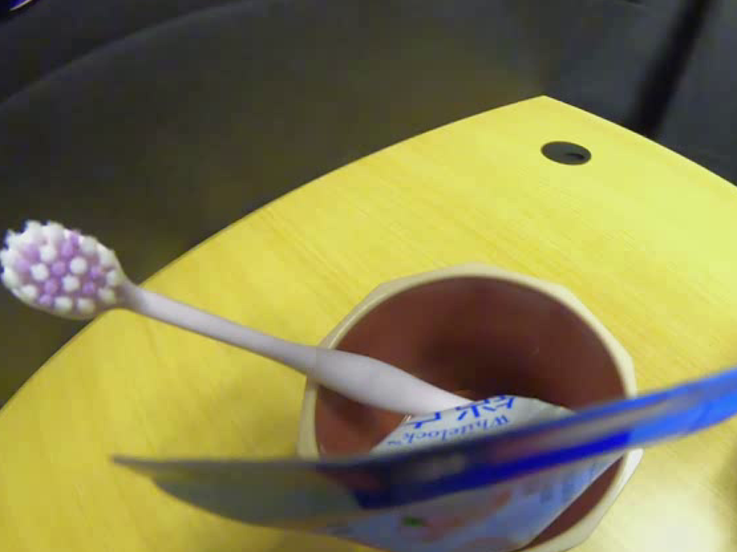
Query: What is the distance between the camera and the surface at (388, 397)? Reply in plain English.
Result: It's 101 millimetres away.
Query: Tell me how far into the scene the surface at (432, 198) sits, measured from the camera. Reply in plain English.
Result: Maybe 382 millimetres.
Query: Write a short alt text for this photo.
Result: A toothbrush and a printed packet in a cup on a table, seen from above.
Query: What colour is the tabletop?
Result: The tabletop is yellow.
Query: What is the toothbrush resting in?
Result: The toothbrush is resting in a cup, with its bristles sticking out over the side.
